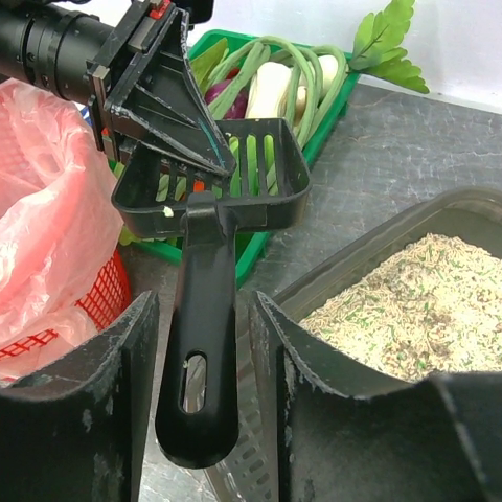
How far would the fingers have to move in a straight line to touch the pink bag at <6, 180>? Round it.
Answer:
I'd put it at 0.32 metres.
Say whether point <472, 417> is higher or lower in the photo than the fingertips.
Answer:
Point <472, 417> is lower in the photo.
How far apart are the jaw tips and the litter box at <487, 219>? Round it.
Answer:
My estimate: 0.33 metres.
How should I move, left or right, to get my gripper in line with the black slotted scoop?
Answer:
Right for the black slotted scoop.
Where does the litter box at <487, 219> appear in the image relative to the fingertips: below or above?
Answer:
The litter box at <487, 219> appears above the fingertips in the image.
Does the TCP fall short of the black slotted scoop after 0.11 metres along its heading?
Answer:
nope
